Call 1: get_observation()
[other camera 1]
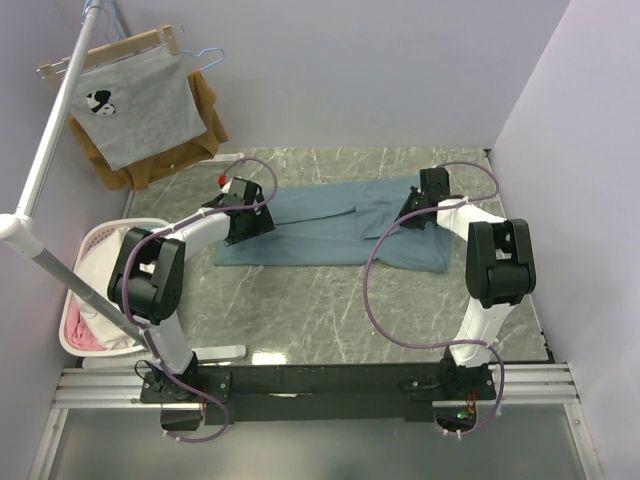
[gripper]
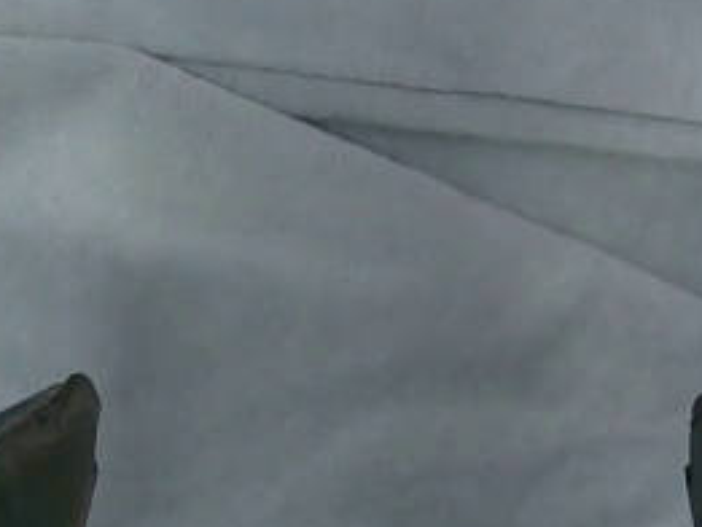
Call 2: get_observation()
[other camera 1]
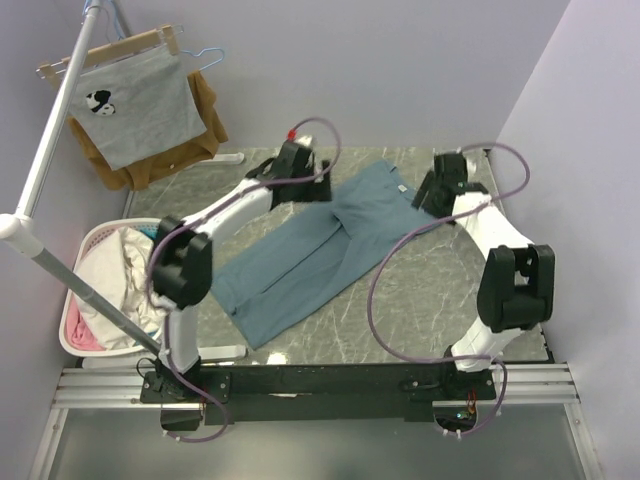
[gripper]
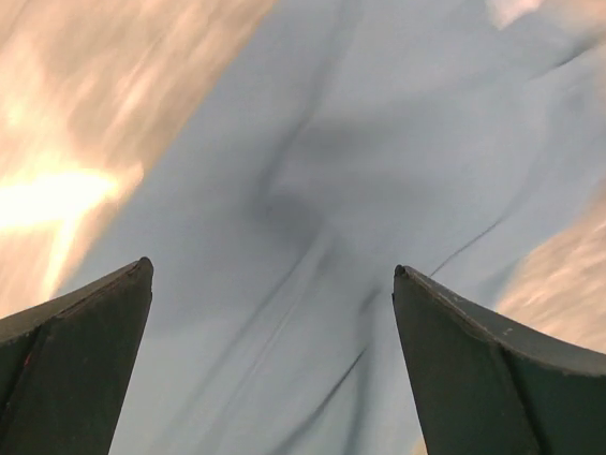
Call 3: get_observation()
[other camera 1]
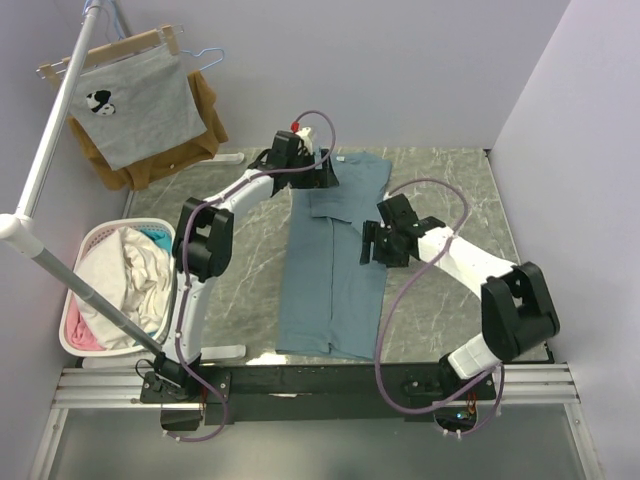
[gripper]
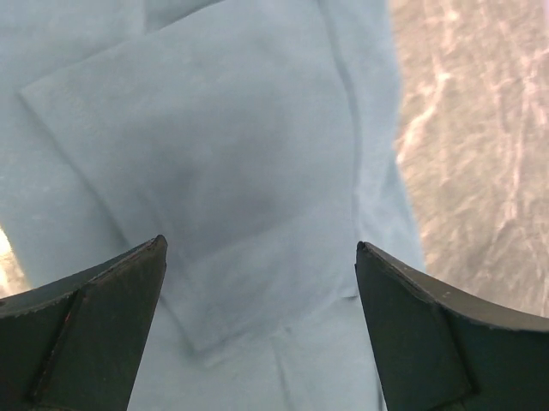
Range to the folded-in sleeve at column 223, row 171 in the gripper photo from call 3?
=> 0.222 m.
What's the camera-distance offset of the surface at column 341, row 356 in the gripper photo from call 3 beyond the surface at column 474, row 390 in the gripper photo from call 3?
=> 0.210 m.
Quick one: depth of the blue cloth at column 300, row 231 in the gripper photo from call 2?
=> 0.285 m.
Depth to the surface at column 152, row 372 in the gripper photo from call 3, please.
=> 0.201 m.
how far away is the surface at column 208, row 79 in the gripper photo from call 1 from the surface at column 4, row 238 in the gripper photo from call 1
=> 0.040 m.
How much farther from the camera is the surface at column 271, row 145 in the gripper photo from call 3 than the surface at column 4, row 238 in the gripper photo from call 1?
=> 0.074 m.
